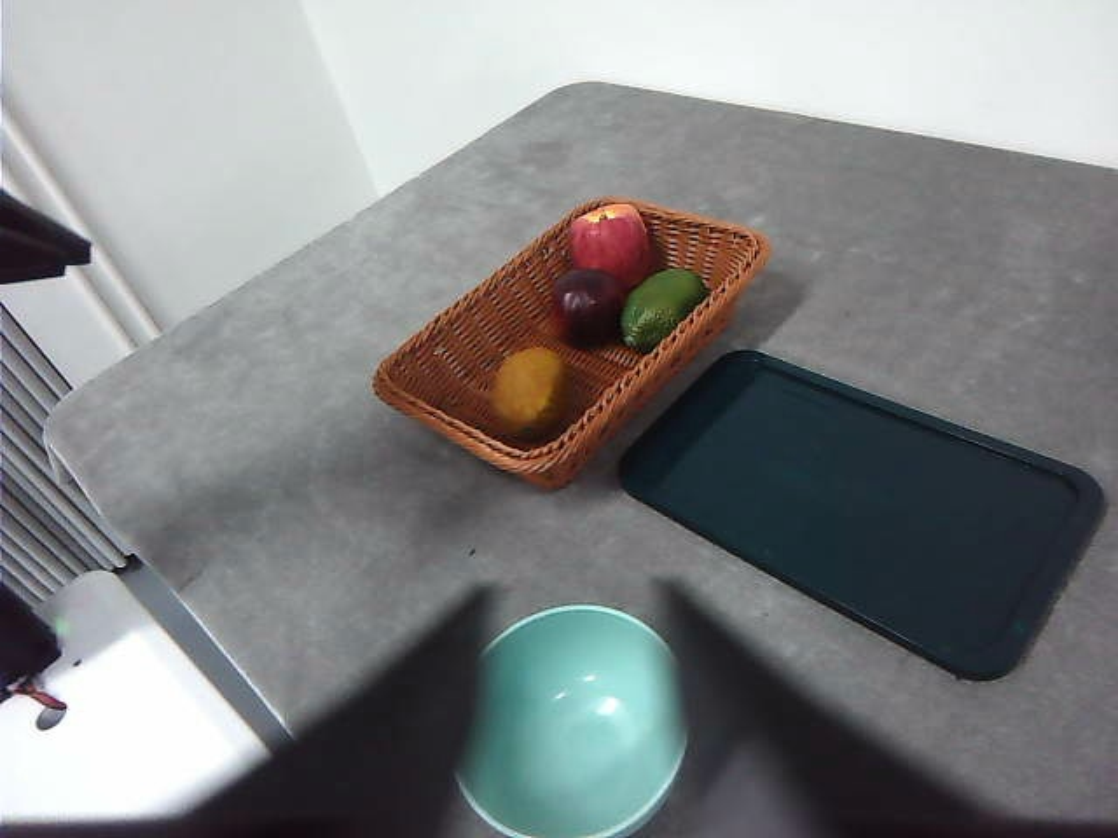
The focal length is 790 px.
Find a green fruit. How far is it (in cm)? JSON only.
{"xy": [662, 306], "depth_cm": 59.2}
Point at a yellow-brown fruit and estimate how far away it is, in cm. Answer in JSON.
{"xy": [530, 388], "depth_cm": 55.2}
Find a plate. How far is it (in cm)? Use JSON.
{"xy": [865, 507], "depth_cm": 49.7}
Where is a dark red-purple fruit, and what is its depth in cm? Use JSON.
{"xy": [589, 302], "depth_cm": 60.9}
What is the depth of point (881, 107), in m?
0.815
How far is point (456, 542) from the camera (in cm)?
54.6
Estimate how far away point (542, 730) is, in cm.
42.8
